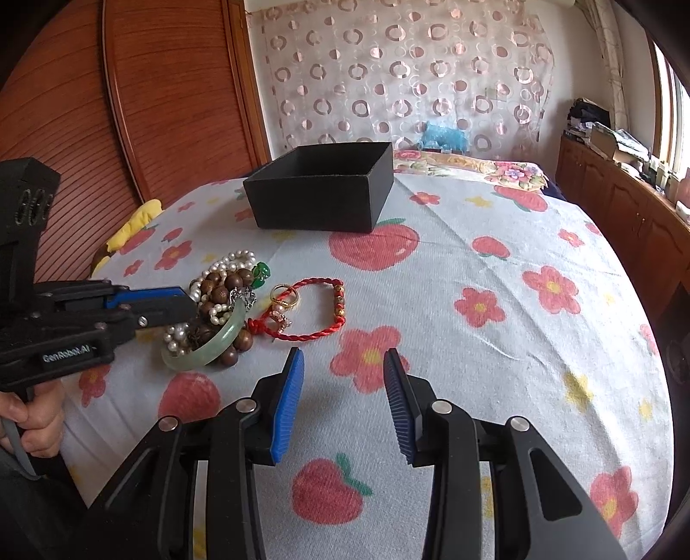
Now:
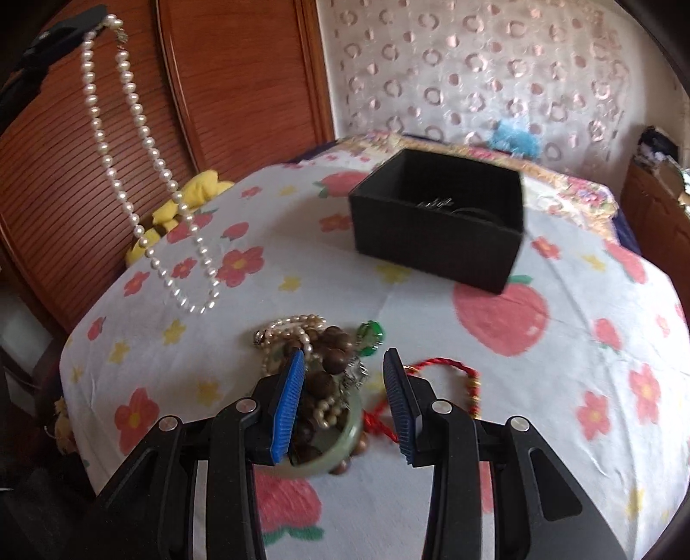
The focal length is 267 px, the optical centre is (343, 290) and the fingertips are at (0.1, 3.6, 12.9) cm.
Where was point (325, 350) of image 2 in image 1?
[226, 275]
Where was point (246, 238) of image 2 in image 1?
[179, 237]
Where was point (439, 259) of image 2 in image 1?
[314, 216]
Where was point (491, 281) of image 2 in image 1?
[359, 224]
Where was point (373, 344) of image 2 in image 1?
[261, 277]
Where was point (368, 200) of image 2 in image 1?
[256, 182]
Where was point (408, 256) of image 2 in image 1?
[293, 220]
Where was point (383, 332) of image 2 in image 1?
[269, 269]
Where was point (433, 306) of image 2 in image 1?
[312, 249]
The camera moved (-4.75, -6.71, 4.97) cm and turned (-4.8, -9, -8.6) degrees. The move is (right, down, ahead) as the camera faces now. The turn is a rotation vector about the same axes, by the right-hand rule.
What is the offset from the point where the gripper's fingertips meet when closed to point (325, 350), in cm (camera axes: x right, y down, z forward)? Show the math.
Same point in image 1: (226, 275)
Lens distortion: small
With the camera's turn undone = (226, 275) rotated by (4.8, 9, 8.6) degrees = (277, 240)
Shift in y = 240 − 350 = -110 px
Pixels from centre = 240 − 290 = -50 px
Depth = (focal length × move down − pixels from centre × move ahead) ÷ shift = (267 × (-6.71) − (-50) × 4.97) ÷ (-110) = (-1791.57 − (-248.5)) ÷ (-110) = -1543.07 ÷ (-110) = 14.0 cm
Right of the camera = (x − centre x) × depth ÷ focal length = (325 − 343) × 14.0 ÷ 267 = -0.9 cm
Down from the camera = (y − centre y) × depth ÷ focal length = (350 − 290) × 14.0 ÷ 267 = 3.1 cm
Offset = (right, down, depth) − fingertips = (-0.9, 3.1, 14.0) − (0.1, 3.6, 12.9) = (-1.0, -0.5, 1.1) cm
Between the fingers? maybe
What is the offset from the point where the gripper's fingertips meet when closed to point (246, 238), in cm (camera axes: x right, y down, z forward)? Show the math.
Same point in image 1: (179, 237)
Lens distortion: too large to triangulate
Depth ≈ 27.0 cm
Right of the camera ≈ -10.5 cm
Down from the camera ≈ -5.6 cm
Offset = (right, down, depth) − fingertips = (-10.5, -5.6, 27.0) − (0.1, 3.6, 12.9) = (-10.6, -9.2, 14.1) cm
Between the fingers? no
